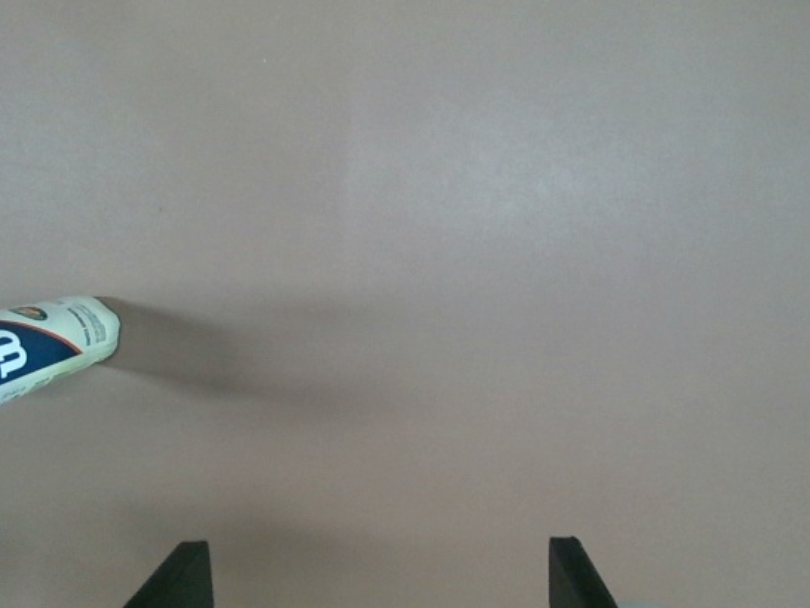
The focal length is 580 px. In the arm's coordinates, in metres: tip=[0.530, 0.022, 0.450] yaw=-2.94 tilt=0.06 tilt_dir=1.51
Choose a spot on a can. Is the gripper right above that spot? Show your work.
Can: pixel (2, 356)
Going straight down, the gripper lands at: (411, 322)
Gap right in the picture: about -0.307 m
Gap up in the picture: about 0.005 m (measured in the arm's xy plane; from this camera angle, the point appears below the landing spot)
Picture right, in the arm's axes = (cos(yaw), sin(yaw)) = (cos(-2.94), sin(-2.94)) = (-0.980, -0.200)
Picture up, in the arm's axes = (-sin(yaw), cos(yaw)) = (0.200, -0.980)
Move = gap right * picture right + gap up * picture up = -0.307 * (-0.980, -0.200) + 0.005 * (0.200, -0.980) = (0.302, 0.057) m
New position = tip + move = (0.530, 0.022) + (0.302, 0.057) = (0.832, 0.079) m
Length of the move = sqrt(0.302^2 + 0.057^2) = 0.307 m
Lined up (within 0.02 m)? 0.307 >= 0.02, so no
